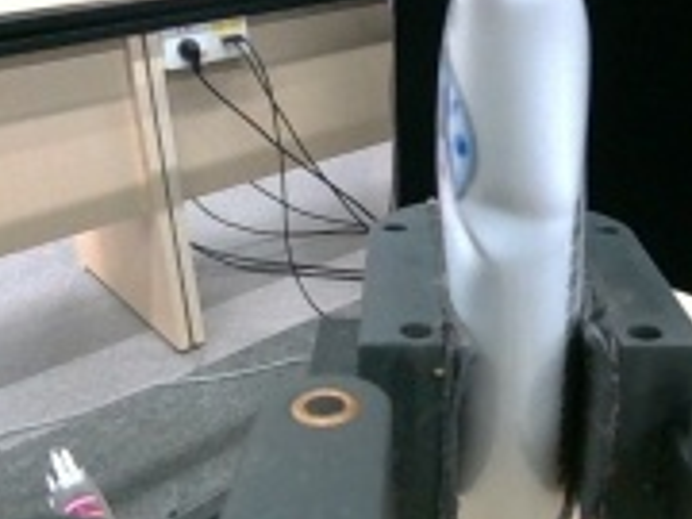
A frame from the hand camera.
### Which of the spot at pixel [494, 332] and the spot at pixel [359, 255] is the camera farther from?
the spot at pixel [359, 255]

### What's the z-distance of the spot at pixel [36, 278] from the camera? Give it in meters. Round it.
2.2 meters

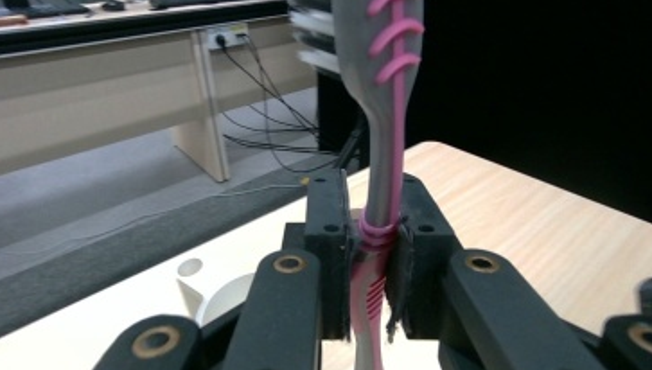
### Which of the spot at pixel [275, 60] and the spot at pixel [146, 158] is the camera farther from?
the spot at pixel [146, 158]

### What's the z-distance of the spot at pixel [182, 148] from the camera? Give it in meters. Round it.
2.1 meters

